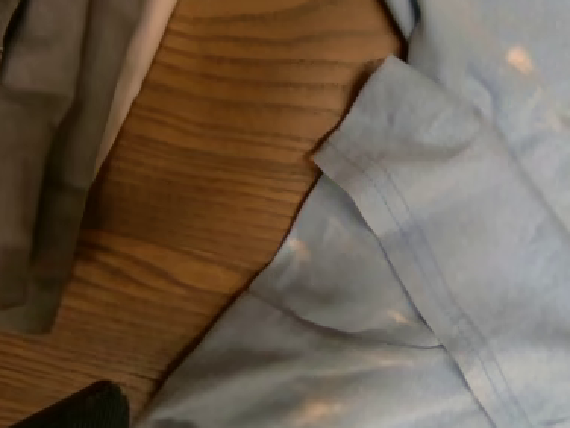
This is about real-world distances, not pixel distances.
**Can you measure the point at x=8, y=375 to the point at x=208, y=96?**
The distance is about 138 mm.

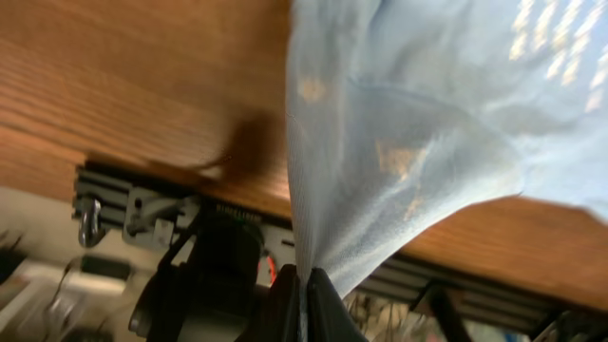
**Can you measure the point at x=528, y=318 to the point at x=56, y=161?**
The distance is about 569 mm.

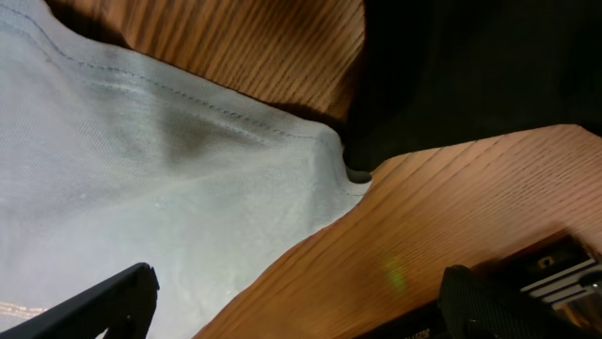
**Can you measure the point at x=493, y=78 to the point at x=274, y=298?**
The distance is about 219 mm.

